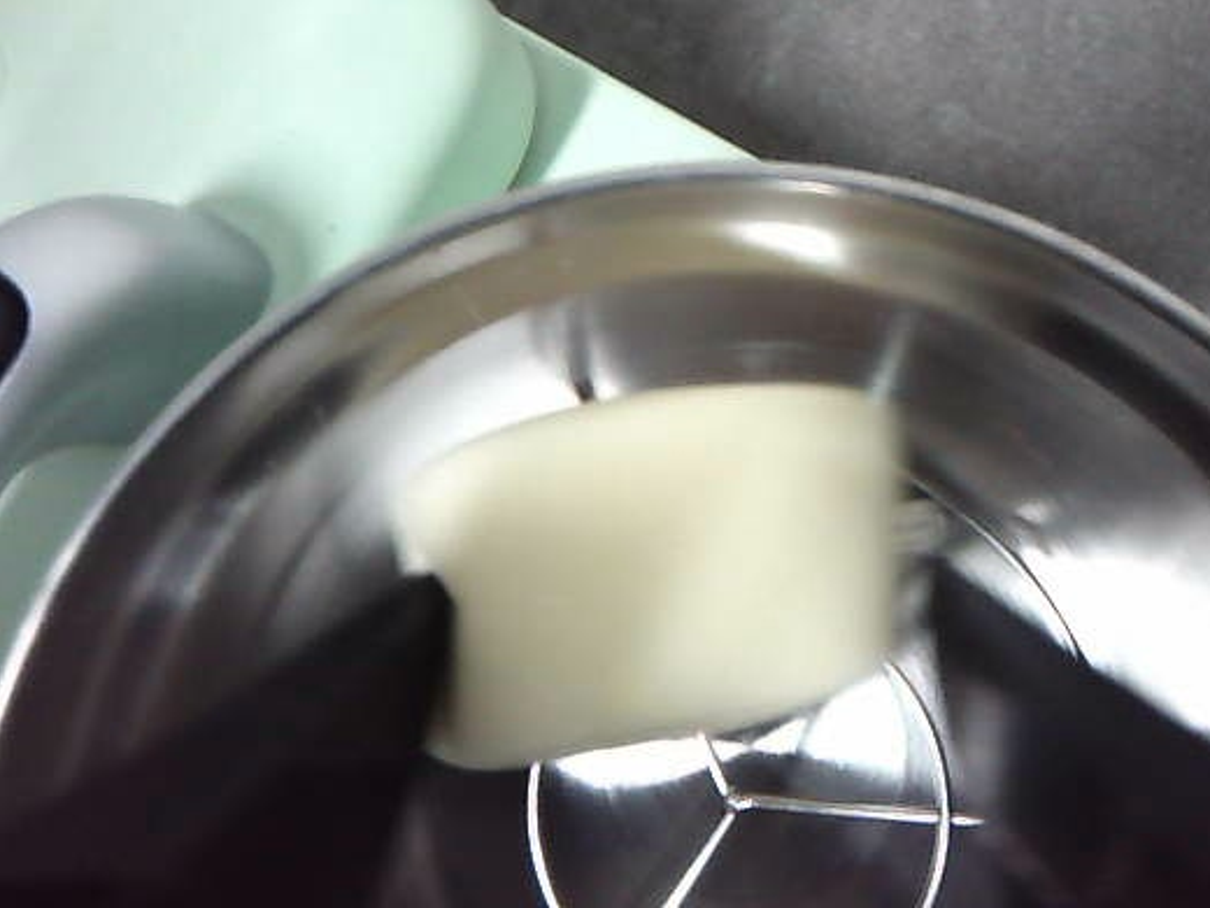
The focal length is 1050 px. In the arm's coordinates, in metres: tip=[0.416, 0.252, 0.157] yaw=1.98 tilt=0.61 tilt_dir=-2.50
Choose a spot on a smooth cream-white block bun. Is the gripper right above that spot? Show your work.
Smooth cream-white block bun: at (657, 562)
Where the gripper would land: (694, 597)
Offset right in the image ≈ -0.004 m
Offset up in the image ≈ 0.004 m
Image right, in the arm's axes = (cos(yaw), sin(yaw)) = (cos(1.98), sin(1.98)) = (-0.398, 0.917)
Image up, in the arm's axes = (-sin(yaw), cos(yaw)) = (-0.917, -0.398)
Move = offset right · image right + offset up · image up = -0.004 · (-0.398, 0.917) + 0.004 · (-0.917, -0.398) = (-0.002, -0.005) m
Target = tip + move = (0.416, 0.252) + (-0.002, -0.005) = (0.414, 0.247) m
Length of the move = √((-0.002)² + (-0.005)²) = 0.005 m
Lined up (within 0.02 m)? 0.005 < 0.02, so yes
